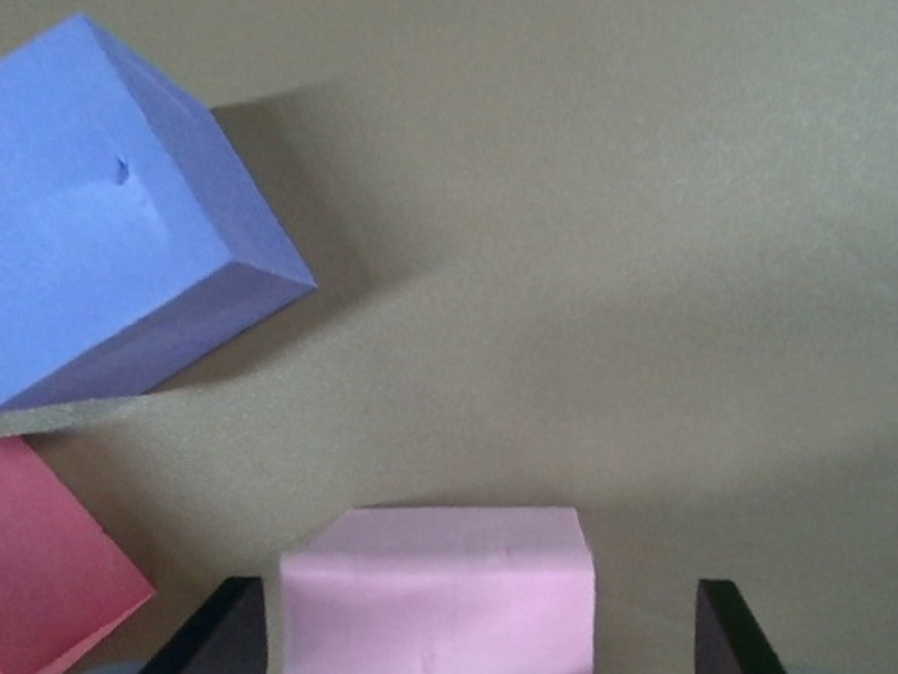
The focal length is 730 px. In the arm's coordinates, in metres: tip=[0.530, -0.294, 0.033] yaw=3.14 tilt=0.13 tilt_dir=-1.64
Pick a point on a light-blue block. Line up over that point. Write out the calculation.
Light-blue block: at (102, 242)
Going straight down, the gripper lands at: (480, 620)
Error right in the picture ≈ -0.073 m
Error up in the picture ≈ 0.083 m
Picture right, in the arm's axes = (cos(yaw), sin(yaw)) = (cos(3.14), sin(3.14)) = (-1.000, 0.002)
Picture up, in the arm's axes = (-sin(yaw), cos(yaw)) = (-0.002, -1.000)
Move = error right × picture right + error up × picture up = -0.073 × (-1.000, 0.002) + 0.083 × (-0.002, -1.000) = (0.073, -0.083) m
Target = tip + move = (0.530, -0.294) + (0.073, -0.083) = (0.603, -0.377) m
Length of the move = √(0.073² + (-0.083)²) = 0.111 m
Lined up before moving (within 0.02 m)? 0.111 ≥ 0.02, so no
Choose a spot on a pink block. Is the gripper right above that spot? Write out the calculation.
Pink block: at (438, 623)
Going straight down, the gripper lands at: (480, 620)
Error right in the picture ≈ -0.007 m
Error up in the picture ≈ 0.006 m
Picture right, in the arm's axes = (cos(yaw), sin(yaw)) = (cos(3.14), sin(3.14)) = (-1.000, 0.002)
Picture up, in the arm's axes = (-sin(yaw), cos(yaw)) = (-0.002, -1.000)
Move = error right × picture right + error up × picture up = -0.007 × (-1.000, 0.002) + 0.006 × (-0.002, -1.000) = (0.007, -0.006) m
Target = tip + move = (0.530, -0.294) + (0.007, -0.006) = (0.537, -0.300) m
Length of the move = √(0.007² + (-0.006)²) = 0.009 m
Lined up (within 0.02 m)? 0.009 < 0.02, so yes
